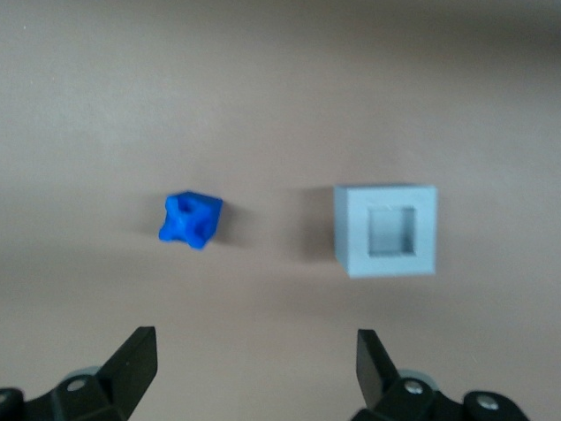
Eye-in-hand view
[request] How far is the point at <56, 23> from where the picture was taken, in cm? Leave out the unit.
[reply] 38.1
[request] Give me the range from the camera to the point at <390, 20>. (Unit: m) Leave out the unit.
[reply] 0.394
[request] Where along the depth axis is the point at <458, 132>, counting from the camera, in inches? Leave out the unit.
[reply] 16.2
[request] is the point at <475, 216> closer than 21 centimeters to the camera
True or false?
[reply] false
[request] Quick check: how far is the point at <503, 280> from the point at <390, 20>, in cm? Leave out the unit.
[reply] 35.5
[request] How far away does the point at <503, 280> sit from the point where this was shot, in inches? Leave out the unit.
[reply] 17.2
